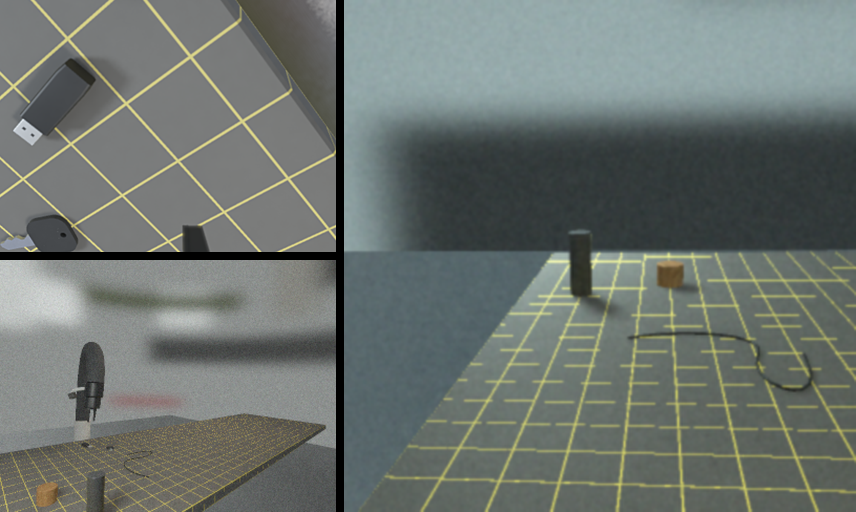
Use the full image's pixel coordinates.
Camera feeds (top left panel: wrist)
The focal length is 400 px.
The distance between the lens and the key near (46, 235) is 24.8 cm.
From the viewpoint of this photo, the surface at (261, 141) is 19.7 cm away.
From the camera's viewpoint, the closer of the surface at (179, 7) and the surface at (213, 174) is the surface at (179, 7).
The difference in camera distance, the surface at (116, 229) minus the surface at (198, 160), is 3.2 cm.
The segment joining the surface at (254, 47) and the key near (46, 235) has a length of 16.8 cm.
